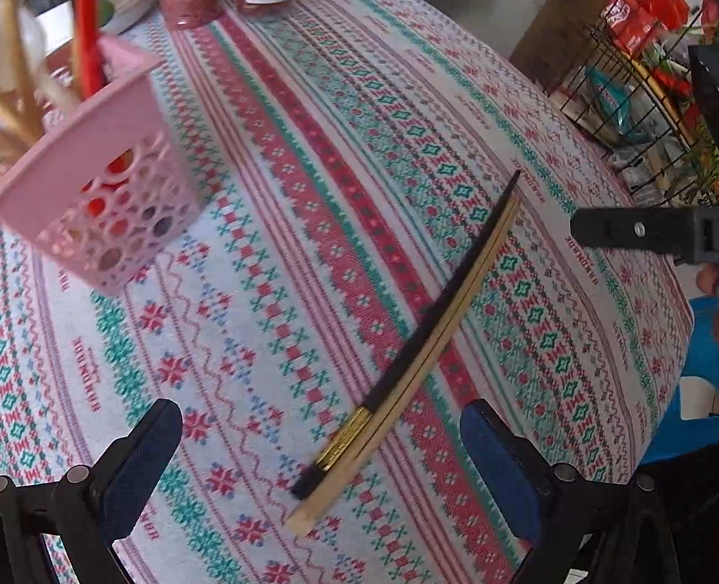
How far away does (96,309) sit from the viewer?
0.138 m

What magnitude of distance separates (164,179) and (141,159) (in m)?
0.021

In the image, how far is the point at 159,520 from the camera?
113 mm

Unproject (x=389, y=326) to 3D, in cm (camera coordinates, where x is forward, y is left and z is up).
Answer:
(17.0, -1.5, -1.8)

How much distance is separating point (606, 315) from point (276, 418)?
237 millimetres

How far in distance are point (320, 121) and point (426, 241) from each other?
0.352ft

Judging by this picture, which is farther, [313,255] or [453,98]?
[453,98]

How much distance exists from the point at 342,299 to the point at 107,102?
13.7 centimetres

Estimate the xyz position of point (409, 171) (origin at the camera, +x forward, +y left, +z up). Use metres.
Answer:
(0.204, -0.033, 0.078)

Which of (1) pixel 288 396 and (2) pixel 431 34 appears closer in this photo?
(1) pixel 288 396

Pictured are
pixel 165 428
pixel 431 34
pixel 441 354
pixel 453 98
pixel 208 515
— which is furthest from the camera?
pixel 431 34

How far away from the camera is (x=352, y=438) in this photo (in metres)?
0.148

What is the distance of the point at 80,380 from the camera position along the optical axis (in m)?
0.125

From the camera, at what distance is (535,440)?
164mm

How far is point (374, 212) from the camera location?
0.189 m

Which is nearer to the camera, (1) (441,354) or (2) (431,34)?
(1) (441,354)

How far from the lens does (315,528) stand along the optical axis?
0.131m

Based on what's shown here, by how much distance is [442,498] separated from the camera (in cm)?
14.7

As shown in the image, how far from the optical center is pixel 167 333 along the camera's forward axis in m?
0.144

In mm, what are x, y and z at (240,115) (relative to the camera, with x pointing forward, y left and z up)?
(194, 78, 122)

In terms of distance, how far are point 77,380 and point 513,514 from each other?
0.650 ft

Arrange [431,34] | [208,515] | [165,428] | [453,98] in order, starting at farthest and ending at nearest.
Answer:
[431,34] → [453,98] → [208,515] → [165,428]

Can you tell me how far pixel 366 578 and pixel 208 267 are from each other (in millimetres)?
186
